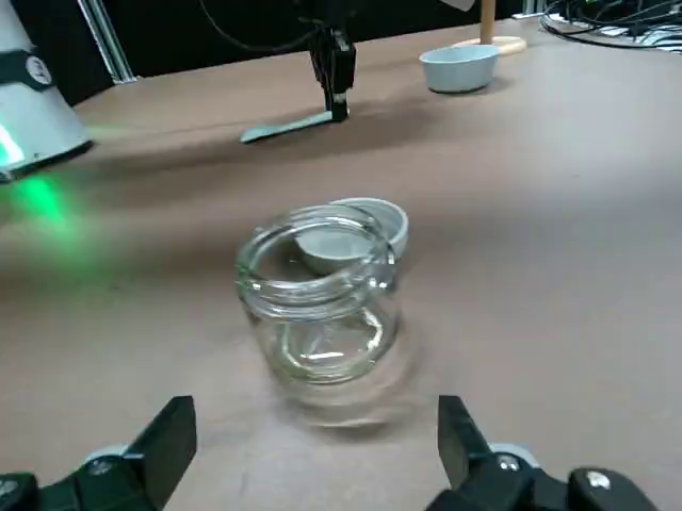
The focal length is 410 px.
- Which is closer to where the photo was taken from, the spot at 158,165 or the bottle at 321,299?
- The bottle at 321,299
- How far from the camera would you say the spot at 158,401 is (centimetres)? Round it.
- 23 cm
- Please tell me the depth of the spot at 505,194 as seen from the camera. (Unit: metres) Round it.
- 0.36 m
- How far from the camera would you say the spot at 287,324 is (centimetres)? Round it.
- 22 cm
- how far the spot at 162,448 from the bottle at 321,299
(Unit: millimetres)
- 106 mm
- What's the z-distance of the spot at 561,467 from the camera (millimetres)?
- 169 mm
